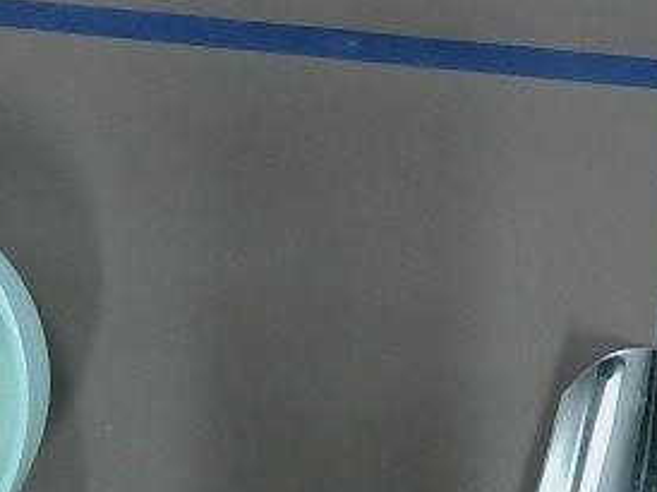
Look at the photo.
If you stretched a string from the spot at pixel (75, 10) straight to the spot at pixel (332, 402), how long would it be, in cm? Number only.
=> 15.8
Estimate the camera's range to the spot at pixel (135, 356). Answer in cm. Number only.
=> 39.2
What depth would a depth sensor at the camera report for the spot at pixel (651, 476), in cm? Number only.
=> 33.8
depth of the spot at pixel (87, 13)
Answer in cm. Number only.
=> 39.0
How far from the spot at pixel (135, 356) is the spot at pixel (651, 476), in cm? Number only.
=> 17.7
From the camera, how far is the spot at pixel (332, 402), in cm? Number only.
=> 37.8
Compute the norm of the vector from the spot at pixel (135, 214) to the spot at pixel (188, 277). Answer in cm. Number only.
=> 2.8
